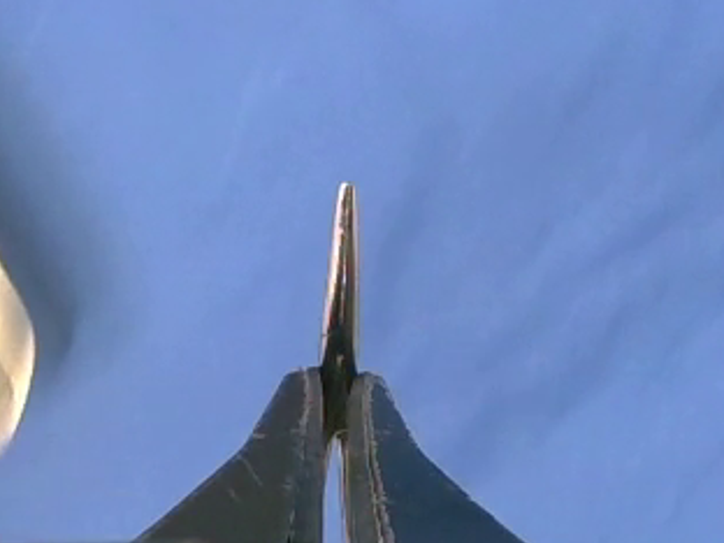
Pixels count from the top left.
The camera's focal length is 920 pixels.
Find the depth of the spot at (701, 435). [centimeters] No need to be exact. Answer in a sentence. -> The z-distance from the camera to the spot at (701, 435) is 30 cm.
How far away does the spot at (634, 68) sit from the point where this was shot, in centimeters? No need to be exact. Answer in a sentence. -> Along the camera's viewing axis, the spot at (634, 68) is 27 cm out.
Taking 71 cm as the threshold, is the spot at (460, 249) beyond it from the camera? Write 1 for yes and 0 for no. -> 0
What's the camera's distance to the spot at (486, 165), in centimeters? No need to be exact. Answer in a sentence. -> Relative to the camera, the spot at (486, 165) sits at a depth of 29 cm.
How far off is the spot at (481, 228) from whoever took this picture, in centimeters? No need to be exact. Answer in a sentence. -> The camera sees the spot at (481, 228) at a depth of 30 cm.
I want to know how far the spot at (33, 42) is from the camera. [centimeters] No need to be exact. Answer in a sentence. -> From the viewpoint of this photo, the spot at (33, 42) is 31 cm away.
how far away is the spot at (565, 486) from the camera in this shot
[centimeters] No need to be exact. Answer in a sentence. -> The spot at (565, 486) lies at roughly 32 cm from the camera.
